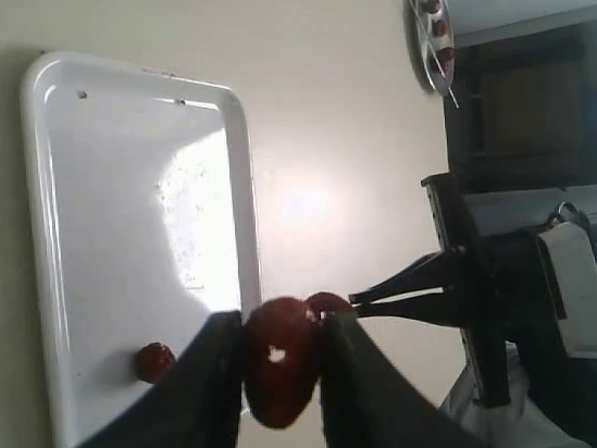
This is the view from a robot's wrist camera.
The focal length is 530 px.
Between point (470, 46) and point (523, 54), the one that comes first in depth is point (470, 46).
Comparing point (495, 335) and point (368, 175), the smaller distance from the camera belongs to point (495, 335).
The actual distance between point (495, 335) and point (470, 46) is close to 1384 mm.
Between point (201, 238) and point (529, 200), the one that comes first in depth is point (201, 238).
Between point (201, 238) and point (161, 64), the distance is 126 mm.
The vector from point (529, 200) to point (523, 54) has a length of 654 mm.
